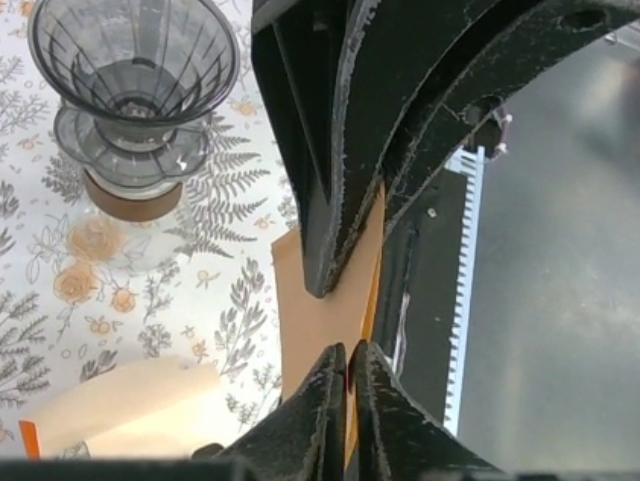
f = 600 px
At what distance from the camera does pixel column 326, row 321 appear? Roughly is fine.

188 mm.

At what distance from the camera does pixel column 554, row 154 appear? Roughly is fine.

678 mm.

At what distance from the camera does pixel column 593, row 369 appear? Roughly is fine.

561 mm.

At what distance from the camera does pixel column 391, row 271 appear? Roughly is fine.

548 mm.

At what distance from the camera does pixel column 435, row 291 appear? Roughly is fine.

551 mm.

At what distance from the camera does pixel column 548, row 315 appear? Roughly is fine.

574 mm.

